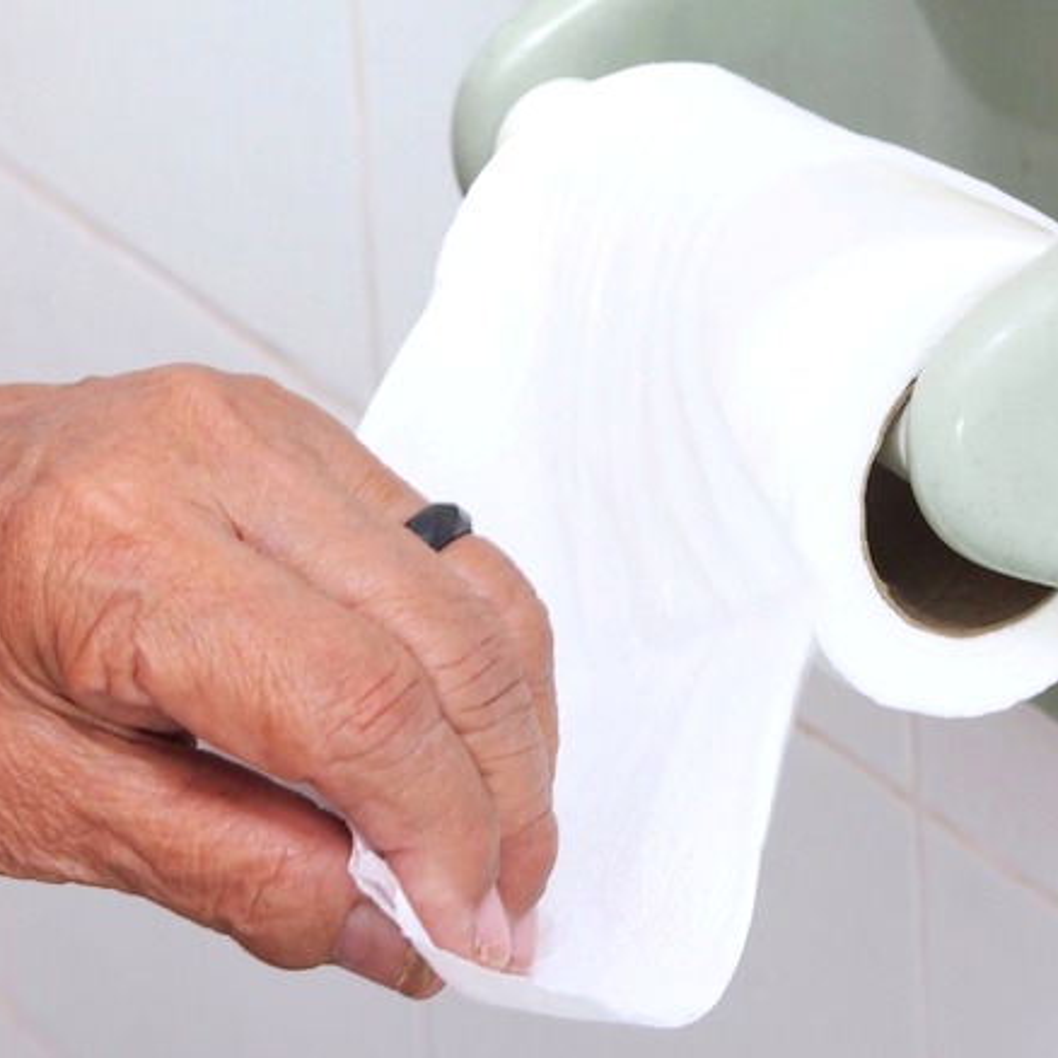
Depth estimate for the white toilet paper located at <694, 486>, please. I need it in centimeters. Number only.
69.4
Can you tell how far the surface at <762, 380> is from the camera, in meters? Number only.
0.662
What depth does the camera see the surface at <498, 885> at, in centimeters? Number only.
68.0
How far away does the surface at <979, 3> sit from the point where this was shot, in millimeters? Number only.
747
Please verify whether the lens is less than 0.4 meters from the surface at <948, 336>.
No.
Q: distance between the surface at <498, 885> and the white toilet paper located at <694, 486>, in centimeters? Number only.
7.6
